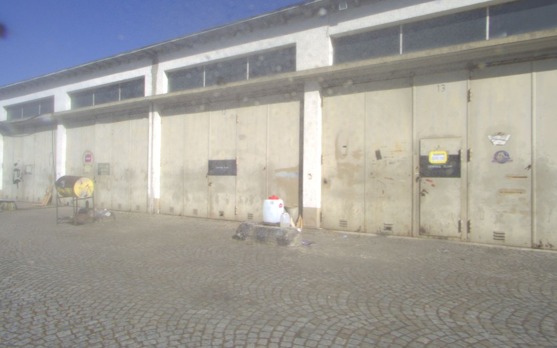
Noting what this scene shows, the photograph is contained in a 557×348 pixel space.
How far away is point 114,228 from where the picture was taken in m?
9.03

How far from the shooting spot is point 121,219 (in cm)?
1044

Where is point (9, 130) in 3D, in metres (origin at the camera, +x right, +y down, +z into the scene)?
(-14.18, -2.21, 17.52)

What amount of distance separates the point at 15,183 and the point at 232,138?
1387cm

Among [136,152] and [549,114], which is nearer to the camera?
[549,114]

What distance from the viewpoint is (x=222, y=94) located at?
10.5m

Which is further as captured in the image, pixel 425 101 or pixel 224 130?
pixel 224 130

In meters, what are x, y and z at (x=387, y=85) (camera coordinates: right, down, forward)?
(2.56, -2.00, 8.28)

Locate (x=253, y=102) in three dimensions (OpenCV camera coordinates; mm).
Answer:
(-737, -2002, 10124)

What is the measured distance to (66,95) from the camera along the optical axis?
14663mm

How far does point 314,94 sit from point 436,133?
3.03m

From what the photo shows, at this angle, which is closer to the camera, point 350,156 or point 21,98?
point 350,156

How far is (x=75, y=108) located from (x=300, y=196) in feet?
38.8

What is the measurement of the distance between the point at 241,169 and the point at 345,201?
129 inches

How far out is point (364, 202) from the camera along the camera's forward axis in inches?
335

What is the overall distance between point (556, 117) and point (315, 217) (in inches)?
206

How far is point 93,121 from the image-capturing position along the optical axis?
13965 mm

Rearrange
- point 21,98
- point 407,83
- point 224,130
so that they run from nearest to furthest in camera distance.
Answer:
1. point 407,83
2. point 224,130
3. point 21,98

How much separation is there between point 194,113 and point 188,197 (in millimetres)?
2662

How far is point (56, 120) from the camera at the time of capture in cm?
1531

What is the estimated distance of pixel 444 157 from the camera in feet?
25.9

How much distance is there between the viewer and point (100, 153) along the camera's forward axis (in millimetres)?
13643

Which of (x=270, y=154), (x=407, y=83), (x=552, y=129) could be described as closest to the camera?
(x=552, y=129)
